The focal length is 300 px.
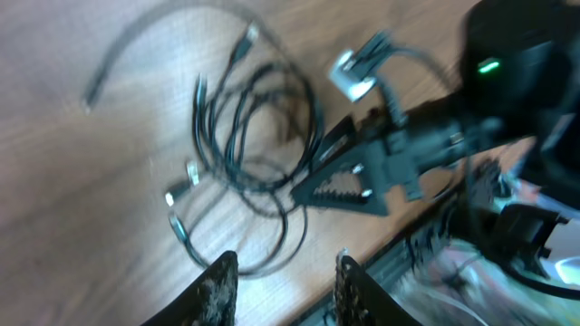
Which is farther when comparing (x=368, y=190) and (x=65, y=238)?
(x=65, y=238)

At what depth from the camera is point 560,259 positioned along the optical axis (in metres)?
0.323

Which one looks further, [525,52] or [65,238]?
[65,238]

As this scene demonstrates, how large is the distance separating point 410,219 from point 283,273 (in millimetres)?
232

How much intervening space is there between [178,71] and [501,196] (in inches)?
22.81

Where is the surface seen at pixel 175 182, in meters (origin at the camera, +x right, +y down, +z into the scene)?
(-0.124, 0.020, 0.314)

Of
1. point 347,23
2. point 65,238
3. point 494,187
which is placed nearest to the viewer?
point 65,238

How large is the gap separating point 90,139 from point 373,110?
0.925 ft

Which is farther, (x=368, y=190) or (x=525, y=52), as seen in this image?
(x=368, y=190)

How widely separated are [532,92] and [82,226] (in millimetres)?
391

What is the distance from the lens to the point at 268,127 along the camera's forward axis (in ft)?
1.148

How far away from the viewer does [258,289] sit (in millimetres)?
381

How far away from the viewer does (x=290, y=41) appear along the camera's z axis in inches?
13.53

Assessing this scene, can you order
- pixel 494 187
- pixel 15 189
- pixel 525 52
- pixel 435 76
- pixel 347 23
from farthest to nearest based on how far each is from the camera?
pixel 494 187 → pixel 435 76 → pixel 347 23 → pixel 15 189 → pixel 525 52

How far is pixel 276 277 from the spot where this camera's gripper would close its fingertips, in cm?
31.8

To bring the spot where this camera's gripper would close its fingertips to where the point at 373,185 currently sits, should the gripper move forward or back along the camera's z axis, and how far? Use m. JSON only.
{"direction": "forward", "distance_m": 0.134}

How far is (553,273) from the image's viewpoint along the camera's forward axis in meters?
0.332

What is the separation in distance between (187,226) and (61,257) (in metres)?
0.117

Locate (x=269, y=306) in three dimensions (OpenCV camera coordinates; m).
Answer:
(-0.029, 0.191, 0.392)

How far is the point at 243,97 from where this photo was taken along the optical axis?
0.331 meters

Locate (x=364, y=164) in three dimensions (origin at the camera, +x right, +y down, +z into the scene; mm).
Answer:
(56, 1, 225)

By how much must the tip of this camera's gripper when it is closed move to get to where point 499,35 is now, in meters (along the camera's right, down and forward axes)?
(0.129, -0.112, 0.083)

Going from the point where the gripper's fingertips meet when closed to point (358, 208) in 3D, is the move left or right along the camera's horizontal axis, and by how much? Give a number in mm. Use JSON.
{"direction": "right", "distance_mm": 56}

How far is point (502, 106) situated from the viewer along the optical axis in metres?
0.213

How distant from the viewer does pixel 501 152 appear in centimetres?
56.6

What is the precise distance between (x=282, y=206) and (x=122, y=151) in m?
0.189

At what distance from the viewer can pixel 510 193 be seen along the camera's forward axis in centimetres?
54.9
